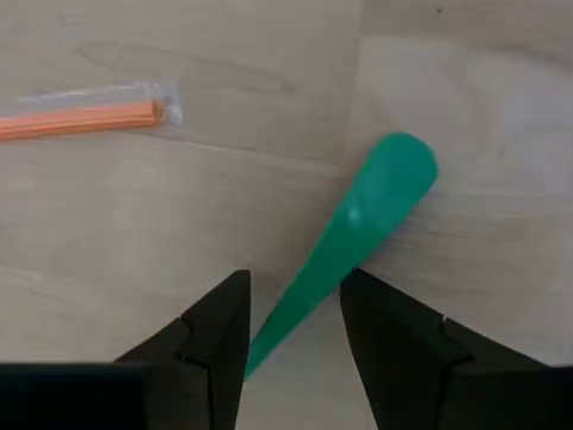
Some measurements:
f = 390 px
> i need the depth for the spot at pixel <158, 209>
A rough figure will do.
Looks like 11 cm.
> I'm trying to figure out if the spot at pixel <426, 400> or the spot at pixel <242, 368> is closer to the camera. Which?
Looks like the spot at pixel <426, 400>.
> is the spot at pixel <369, 50> more distant from the lens than the spot at pixel <387, 361>
Reply YES or NO.
YES
> For this image, determine the depth of the spot at pixel <427, 238>. A rough figure will do.
10 cm, roughly.
> What depth would a depth sensor at the camera report for the spot at pixel <544, 51>? A rough figure will do.
Maybe 10 cm.
> How long would a straight line from the spot at pixel <544, 51> to the spot at pixel <369, 50> be? A rough figure will do.
Roughly 4 cm.
